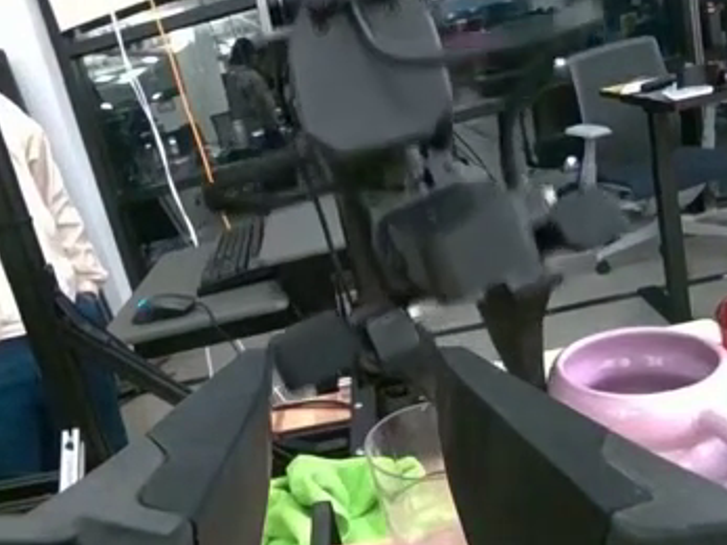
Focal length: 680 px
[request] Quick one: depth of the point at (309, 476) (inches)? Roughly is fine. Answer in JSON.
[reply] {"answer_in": 26}
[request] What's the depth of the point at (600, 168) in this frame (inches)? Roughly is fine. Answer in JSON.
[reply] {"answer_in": 140}
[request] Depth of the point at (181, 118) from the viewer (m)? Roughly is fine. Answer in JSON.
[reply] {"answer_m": 3.73}
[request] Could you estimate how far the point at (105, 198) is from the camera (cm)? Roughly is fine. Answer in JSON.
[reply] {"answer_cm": 374}
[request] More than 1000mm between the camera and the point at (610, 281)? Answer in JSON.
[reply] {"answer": true}
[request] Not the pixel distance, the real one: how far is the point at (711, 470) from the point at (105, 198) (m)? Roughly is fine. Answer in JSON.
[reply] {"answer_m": 3.82}
